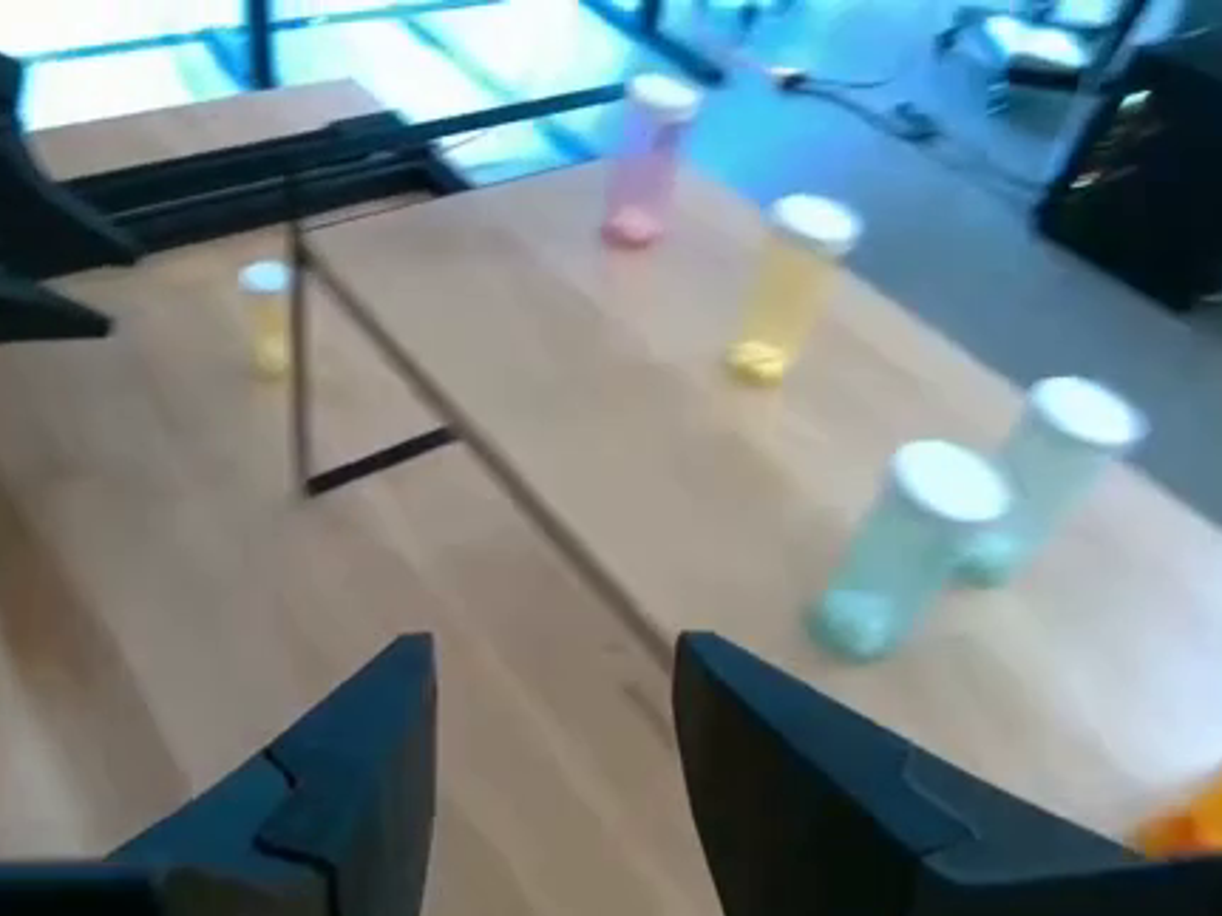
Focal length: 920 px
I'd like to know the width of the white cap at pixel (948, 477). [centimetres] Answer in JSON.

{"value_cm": 2.7}

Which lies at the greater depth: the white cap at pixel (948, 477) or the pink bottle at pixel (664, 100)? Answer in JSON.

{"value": "pink bottle"}

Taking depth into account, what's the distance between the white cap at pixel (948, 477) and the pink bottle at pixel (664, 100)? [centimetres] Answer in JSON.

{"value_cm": 19.3}

